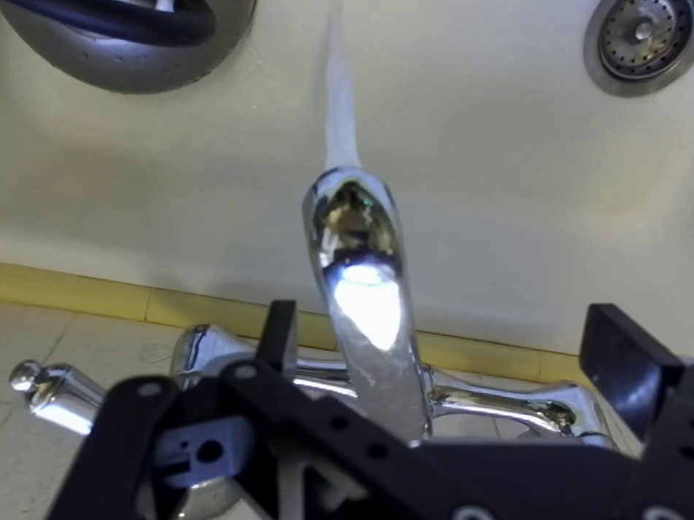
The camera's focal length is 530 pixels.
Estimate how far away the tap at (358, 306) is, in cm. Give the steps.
Real span ≈ 2.6 cm
Opposite edges: (328, 312), (410, 298)
Apparent span = √((410 - 328)² + (312 - 298)²) = 83 px
Distance from the camera = focal length · real span / apparent span = 530 · 2.6 / 83 = 16.6 cm
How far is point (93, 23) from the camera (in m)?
0.253
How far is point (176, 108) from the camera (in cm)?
50.1
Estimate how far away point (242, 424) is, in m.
0.110
